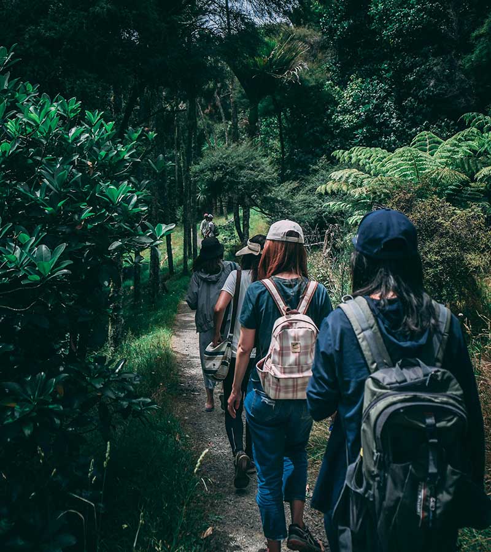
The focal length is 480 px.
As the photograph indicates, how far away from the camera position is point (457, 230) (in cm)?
605

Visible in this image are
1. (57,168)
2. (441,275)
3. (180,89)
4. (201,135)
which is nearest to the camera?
(57,168)

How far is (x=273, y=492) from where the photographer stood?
2811 millimetres

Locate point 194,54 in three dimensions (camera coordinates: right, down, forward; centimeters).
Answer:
(-89, -387, 838)

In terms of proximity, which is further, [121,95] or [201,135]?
[201,135]

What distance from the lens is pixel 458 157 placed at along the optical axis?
809cm

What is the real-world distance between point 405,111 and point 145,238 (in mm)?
17846

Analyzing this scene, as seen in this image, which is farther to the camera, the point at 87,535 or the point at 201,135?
the point at 201,135

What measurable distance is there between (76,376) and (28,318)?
52cm

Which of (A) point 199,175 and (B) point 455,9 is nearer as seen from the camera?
(B) point 455,9

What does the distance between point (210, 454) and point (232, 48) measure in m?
7.65

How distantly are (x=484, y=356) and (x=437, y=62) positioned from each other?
605 inches

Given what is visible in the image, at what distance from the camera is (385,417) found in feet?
5.07

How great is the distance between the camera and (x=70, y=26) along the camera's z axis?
266 inches

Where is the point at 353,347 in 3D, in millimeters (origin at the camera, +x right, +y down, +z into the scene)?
(400, 266, 1779)

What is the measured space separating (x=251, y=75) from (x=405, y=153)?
49.5ft

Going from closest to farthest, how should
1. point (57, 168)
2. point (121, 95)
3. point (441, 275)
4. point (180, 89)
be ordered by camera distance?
point (57, 168) → point (441, 275) → point (180, 89) → point (121, 95)

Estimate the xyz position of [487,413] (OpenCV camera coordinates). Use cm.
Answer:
(192, 109, 381)

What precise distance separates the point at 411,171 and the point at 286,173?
50.2 ft

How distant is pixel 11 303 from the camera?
8.50 ft

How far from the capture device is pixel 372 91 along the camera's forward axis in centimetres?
1938

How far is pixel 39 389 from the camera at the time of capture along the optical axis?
2.50m

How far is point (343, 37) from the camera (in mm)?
20984
